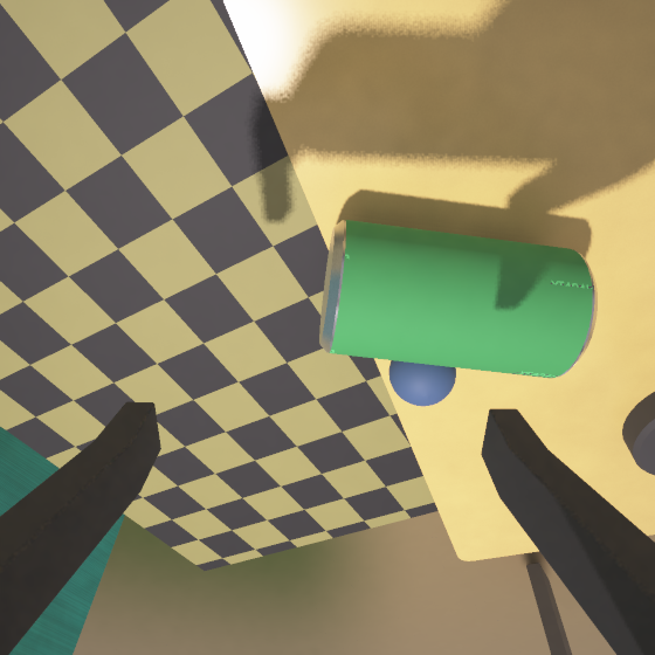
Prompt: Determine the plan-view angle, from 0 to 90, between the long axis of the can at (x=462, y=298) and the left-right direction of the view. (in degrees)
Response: 7

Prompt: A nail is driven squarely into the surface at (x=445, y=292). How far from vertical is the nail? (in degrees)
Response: 40

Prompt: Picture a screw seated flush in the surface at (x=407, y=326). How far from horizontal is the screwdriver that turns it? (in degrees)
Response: 81

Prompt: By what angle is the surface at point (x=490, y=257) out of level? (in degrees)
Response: 75

